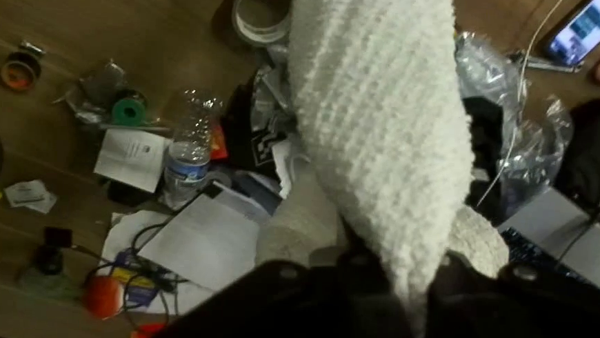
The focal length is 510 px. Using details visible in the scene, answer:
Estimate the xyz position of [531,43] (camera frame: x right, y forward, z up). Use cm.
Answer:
(36.0, 80.5, 19.6)

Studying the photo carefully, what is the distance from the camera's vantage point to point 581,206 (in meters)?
0.870

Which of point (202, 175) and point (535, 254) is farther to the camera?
point (535, 254)

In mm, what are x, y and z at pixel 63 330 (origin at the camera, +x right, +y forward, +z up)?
(-518, 1085, -354)

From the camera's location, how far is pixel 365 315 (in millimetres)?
98

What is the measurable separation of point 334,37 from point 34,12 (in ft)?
2.178

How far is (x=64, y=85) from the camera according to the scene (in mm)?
734

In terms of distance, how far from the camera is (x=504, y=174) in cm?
84.8

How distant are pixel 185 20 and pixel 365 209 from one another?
63.4cm

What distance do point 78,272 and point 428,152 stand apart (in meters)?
0.985

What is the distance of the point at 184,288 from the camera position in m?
1.023

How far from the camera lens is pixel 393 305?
10.2 cm

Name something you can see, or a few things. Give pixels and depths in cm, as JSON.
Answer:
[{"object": "phone", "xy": [599, 16], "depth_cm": 78.3}]

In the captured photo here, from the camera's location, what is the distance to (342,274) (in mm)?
123

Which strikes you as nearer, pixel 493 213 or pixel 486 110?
pixel 486 110

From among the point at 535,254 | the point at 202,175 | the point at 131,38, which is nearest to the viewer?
the point at 131,38

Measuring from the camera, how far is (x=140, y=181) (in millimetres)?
827

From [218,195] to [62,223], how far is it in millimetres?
299
